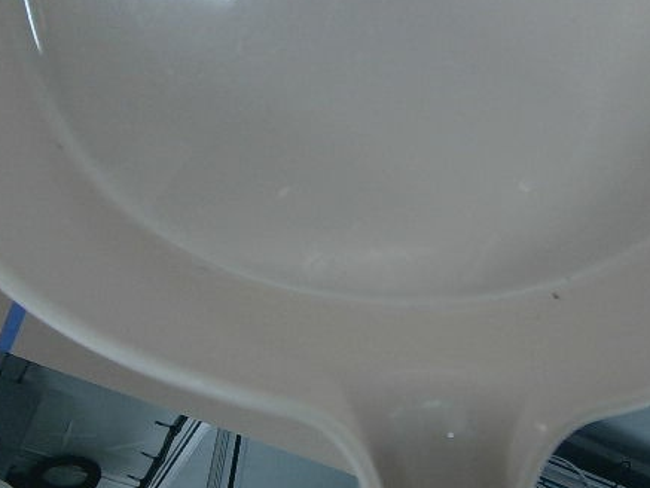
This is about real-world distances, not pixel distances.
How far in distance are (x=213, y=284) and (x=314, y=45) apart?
0.069 metres

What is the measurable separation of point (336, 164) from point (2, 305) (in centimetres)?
38.3

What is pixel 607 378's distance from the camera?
139 mm

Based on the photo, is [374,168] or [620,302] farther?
[374,168]

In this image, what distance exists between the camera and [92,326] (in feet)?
0.425

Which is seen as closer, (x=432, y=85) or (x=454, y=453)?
(x=454, y=453)

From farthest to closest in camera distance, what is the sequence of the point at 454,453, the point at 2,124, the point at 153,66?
the point at 153,66 → the point at 2,124 → the point at 454,453

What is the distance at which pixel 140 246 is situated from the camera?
6.65 inches

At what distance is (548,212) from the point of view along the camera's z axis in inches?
7.18

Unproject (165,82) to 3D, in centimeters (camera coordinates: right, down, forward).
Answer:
(-4.0, -4.1, 18.4)

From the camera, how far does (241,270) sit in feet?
0.590

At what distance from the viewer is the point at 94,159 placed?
17.5 centimetres

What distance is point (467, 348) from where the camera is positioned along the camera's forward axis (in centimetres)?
15.6

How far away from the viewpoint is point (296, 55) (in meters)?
0.187

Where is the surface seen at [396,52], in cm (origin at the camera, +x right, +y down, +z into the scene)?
(1.9, -5.1, 18.7)

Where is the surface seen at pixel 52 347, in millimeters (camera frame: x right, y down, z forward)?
(-195, 75, 512)

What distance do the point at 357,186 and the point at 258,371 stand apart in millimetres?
67

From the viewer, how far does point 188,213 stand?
7.11 inches

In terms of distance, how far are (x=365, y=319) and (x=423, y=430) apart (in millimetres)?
43

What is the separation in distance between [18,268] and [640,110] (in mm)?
154

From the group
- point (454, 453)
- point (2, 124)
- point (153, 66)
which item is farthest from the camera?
point (153, 66)

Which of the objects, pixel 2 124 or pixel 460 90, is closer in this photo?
pixel 2 124

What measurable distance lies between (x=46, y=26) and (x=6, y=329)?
0.380 metres
